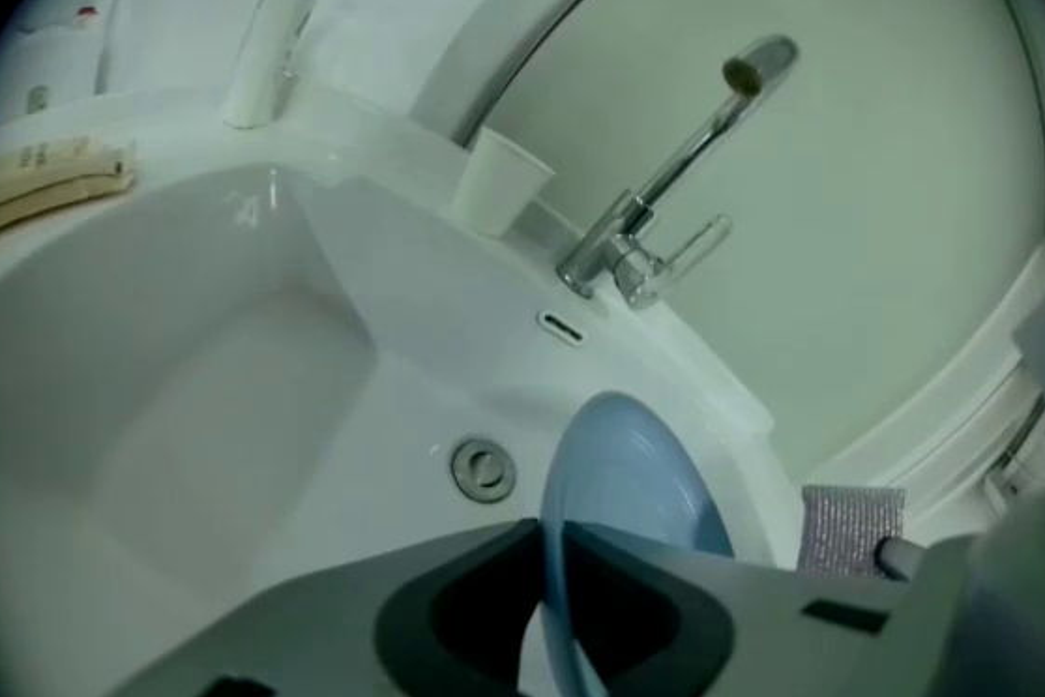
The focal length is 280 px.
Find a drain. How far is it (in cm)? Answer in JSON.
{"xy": [482, 465], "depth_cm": 25.9}
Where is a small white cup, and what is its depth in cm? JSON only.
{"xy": [502, 182], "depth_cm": 19.0}
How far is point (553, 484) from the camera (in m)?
0.110
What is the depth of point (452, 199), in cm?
21.5
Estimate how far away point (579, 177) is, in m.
0.373
